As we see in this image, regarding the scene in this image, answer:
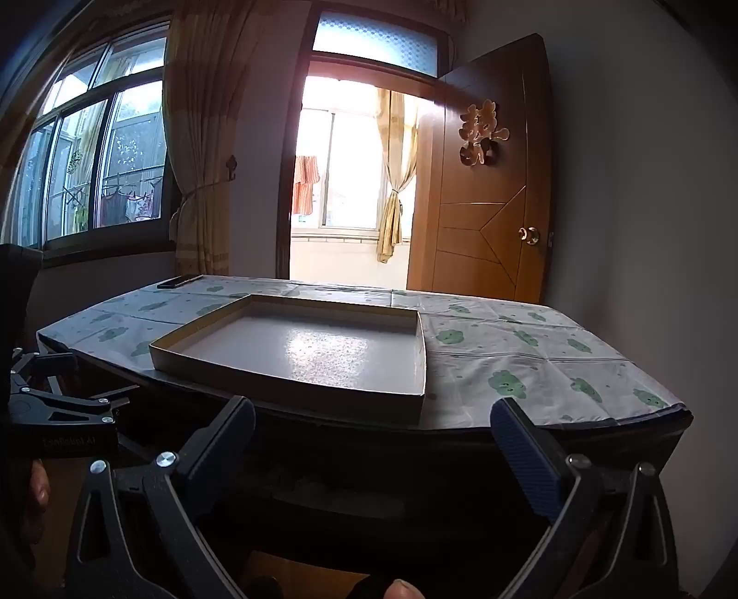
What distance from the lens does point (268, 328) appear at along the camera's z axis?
389 mm

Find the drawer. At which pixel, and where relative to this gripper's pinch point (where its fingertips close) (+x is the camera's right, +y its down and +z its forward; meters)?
(370, 488), offset (-0.004, 0.105, 0.079)

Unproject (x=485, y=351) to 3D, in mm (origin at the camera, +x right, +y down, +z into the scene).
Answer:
(154, 45, 370)

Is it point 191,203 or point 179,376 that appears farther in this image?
point 191,203

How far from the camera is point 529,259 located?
1000mm

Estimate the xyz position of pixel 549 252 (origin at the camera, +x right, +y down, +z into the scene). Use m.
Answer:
(0.663, -0.250, 0.905)

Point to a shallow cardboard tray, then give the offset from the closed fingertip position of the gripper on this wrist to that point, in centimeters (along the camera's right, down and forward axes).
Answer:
(285, 392), offset (-7.2, 2.2, 8.7)

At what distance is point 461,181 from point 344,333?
51.62 inches

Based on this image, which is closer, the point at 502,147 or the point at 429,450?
the point at 429,450

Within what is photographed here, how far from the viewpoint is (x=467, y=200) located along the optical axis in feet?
4.318

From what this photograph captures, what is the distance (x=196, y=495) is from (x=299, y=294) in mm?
558

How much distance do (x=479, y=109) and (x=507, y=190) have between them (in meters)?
0.516

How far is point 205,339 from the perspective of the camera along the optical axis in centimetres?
32.8

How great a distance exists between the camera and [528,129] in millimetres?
860

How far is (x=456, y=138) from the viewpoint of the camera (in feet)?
4.311

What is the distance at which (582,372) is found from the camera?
1.008ft

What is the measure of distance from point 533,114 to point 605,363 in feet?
3.516

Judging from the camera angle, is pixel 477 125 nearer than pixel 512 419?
No

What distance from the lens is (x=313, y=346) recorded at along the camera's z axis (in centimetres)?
35.0
